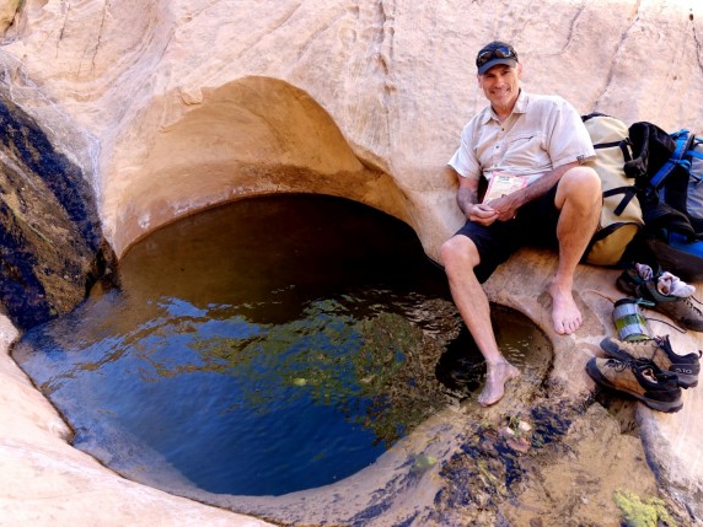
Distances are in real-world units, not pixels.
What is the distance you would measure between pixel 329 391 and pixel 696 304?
195 cm

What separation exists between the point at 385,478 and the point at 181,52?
10.7 ft

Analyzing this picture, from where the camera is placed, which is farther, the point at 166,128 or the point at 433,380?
the point at 166,128

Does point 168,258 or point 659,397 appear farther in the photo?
point 168,258

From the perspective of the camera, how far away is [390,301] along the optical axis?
4.02 meters

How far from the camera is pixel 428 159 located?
403cm

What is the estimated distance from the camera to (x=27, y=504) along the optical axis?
192cm

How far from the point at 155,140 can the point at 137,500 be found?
9.73 ft

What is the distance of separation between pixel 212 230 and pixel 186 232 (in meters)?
0.20

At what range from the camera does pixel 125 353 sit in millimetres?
3754

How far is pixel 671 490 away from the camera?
2558 millimetres

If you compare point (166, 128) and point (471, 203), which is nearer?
point (471, 203)

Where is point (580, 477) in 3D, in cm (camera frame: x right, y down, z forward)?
(94, 88, 265)

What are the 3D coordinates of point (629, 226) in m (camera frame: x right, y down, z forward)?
(1.42, -0.19, 3.29)

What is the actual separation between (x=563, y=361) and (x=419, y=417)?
0.76 m

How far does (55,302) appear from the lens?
13.3 ft

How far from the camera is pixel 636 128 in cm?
349

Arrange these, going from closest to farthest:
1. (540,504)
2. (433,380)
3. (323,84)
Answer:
(540,504), (433,380), (323,84)

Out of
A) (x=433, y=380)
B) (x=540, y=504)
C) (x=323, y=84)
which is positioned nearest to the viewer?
(x=540, y=504)

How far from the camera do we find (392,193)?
15.5 feet

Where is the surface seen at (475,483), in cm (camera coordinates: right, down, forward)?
(51, 91, 265)

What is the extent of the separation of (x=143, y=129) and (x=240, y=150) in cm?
81

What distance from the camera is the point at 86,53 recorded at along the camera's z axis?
502 centimetres
